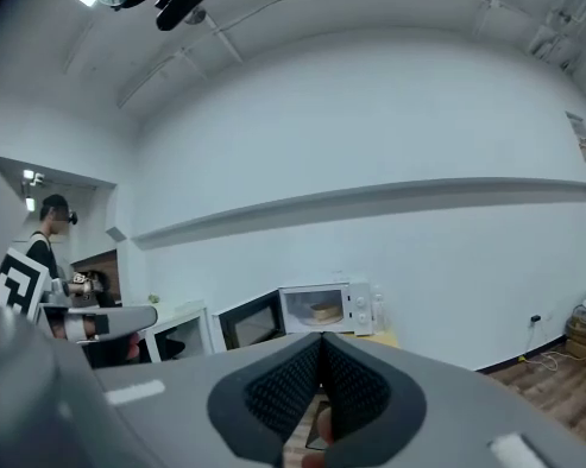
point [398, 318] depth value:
98.9cm
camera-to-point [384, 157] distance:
97.8cm
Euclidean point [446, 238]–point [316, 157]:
102.3cm
